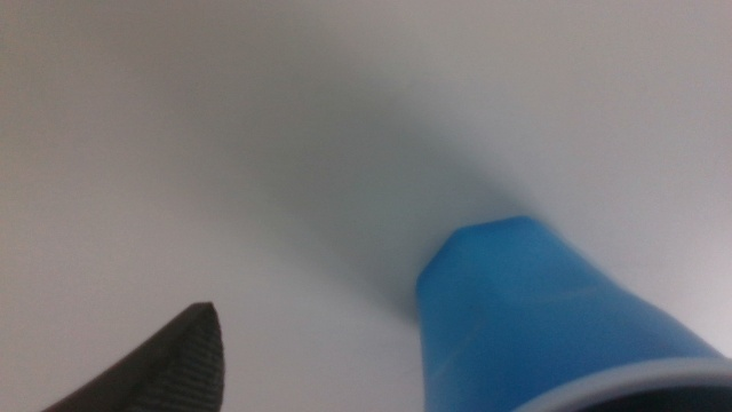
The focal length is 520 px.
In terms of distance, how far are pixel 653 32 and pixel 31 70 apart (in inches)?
5.83

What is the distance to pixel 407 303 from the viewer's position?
0.148 metres

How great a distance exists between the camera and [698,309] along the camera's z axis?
0.506 ft

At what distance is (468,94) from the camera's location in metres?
0.129

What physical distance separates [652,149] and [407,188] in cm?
6.5

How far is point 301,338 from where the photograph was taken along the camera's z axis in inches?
5.89

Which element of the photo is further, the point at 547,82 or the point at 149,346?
the point at 547,82

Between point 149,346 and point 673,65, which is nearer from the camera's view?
point 149,346

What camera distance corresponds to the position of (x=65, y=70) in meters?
0.121

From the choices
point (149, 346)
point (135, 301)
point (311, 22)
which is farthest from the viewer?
point (135, 301)

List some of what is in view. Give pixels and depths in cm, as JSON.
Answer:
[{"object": "cup", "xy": [549, 326], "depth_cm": 11.1}]

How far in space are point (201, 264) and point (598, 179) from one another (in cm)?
10.9

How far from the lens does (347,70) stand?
12.5cm

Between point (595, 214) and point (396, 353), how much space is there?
68 mm

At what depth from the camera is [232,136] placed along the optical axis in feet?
0.423

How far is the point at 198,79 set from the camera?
12.4 centimetres

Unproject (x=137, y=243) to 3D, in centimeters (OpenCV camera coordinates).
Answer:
(-6.0, 1.0, 13.7)

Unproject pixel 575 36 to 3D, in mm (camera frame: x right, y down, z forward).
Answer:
(51, -41, 126)
